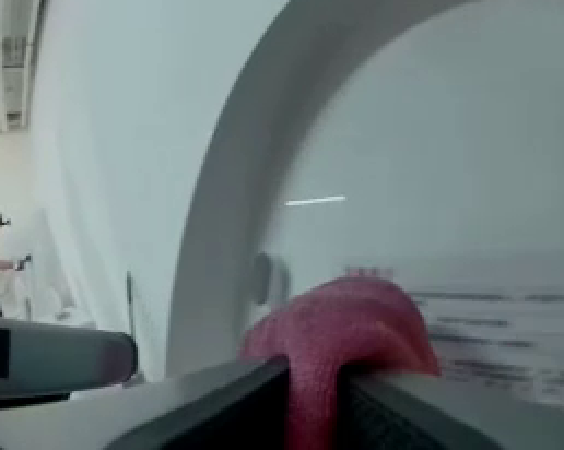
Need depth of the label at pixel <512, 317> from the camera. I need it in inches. About 5.1 inches.
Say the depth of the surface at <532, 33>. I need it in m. About 0.114 meters.
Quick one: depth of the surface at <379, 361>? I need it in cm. About 10.1 centimeters.
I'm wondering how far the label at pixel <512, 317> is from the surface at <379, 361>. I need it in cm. About 8.0 centimeters.
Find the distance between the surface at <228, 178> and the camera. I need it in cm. About 22.9 centimeters.
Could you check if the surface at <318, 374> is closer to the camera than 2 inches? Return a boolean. False
